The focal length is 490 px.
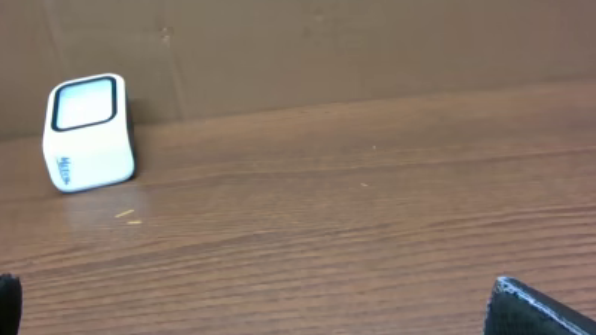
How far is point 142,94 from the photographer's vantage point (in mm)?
625

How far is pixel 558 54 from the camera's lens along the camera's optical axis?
60.8cm

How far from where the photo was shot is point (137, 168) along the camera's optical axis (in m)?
0.539

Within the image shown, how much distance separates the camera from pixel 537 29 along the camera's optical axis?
0.591 meters

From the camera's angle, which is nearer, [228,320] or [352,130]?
[228,320]

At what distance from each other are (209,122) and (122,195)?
0.564 ft

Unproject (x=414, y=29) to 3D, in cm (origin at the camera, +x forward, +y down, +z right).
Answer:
(58.8, -16.8, 14.0)

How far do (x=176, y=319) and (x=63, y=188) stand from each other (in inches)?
9.54

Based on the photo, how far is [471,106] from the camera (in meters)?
0.583

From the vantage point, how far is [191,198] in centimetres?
47.5

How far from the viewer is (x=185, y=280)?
0.375 metres

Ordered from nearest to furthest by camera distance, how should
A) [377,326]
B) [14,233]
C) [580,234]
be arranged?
[377,326]
[580,234]
[14,233]

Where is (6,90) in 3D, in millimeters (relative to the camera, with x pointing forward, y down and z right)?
(620, -105, -401)

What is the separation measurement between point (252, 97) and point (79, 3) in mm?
248

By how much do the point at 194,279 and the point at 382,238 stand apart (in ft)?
0.493

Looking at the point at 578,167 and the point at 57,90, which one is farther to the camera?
the point at 57,90

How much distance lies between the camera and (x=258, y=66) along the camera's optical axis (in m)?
0.609

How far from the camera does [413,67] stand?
613 millimetres

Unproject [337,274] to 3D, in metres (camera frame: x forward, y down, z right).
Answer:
(0.366, 0.078, 0.028)

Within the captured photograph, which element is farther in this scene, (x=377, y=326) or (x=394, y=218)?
(x=394, y=218)

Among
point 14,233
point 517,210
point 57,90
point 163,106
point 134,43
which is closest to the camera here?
point 517,210

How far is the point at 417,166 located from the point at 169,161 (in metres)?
0.270

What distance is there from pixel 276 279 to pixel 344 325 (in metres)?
0.065
